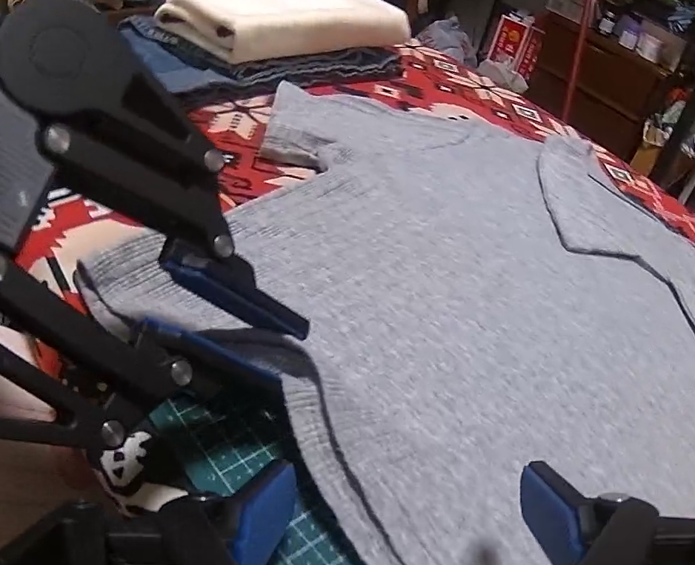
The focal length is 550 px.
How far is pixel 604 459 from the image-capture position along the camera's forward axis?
21.6 cm

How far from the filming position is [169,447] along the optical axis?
19.1 cm

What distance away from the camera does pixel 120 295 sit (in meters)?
0.23

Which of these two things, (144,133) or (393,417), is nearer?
(144,133)

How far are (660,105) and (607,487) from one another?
1777 millimetres

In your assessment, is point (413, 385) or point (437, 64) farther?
point (437, 64)

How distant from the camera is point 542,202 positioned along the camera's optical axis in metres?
0.40

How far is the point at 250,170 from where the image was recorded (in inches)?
13.86

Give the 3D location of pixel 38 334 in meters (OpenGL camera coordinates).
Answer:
(-0.082, -0.012, -0.128)

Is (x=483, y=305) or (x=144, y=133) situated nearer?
(x=144, y=133)

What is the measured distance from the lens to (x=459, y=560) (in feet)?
0.56

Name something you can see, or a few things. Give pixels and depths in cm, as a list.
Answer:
- green cutting mat (251,443): 19.6 cm

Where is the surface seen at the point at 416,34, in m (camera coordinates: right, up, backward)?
(0.262, 1.034, -2.111)

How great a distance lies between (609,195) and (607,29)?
158.5 centimetres

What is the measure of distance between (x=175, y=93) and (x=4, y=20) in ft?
0.86

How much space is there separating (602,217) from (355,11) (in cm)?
29.0

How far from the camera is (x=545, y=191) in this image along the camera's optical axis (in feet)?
1.33

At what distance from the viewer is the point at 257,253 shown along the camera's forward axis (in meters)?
0.28
